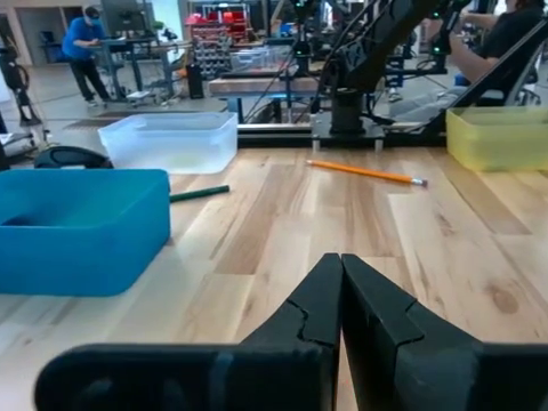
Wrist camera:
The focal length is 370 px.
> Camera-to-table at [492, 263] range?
About 0.31 metres.
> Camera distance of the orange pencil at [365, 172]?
About 0.52 metres.
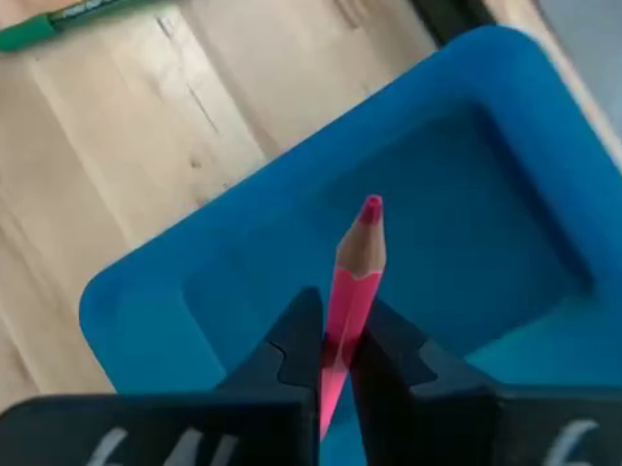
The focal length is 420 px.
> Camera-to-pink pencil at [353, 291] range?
About 0.07 metres.
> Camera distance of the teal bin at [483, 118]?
About 0.18 metres.
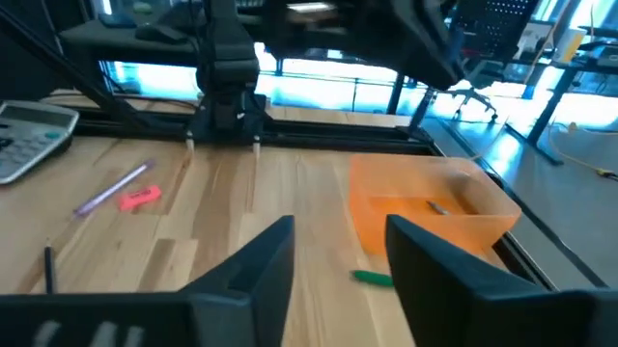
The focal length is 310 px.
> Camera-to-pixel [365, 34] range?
About 0.21 metres.
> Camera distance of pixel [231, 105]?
About 0.50 metres.
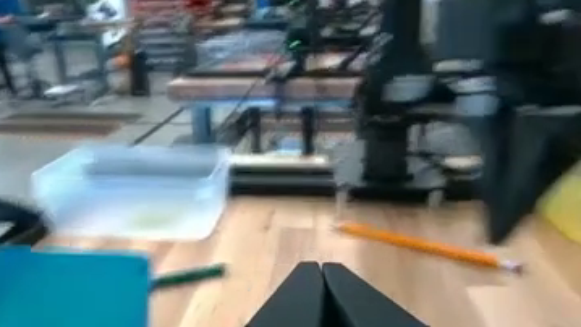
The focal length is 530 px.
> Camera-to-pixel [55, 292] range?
About 0.36 metres.
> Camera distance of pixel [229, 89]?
About 1.66 metres.
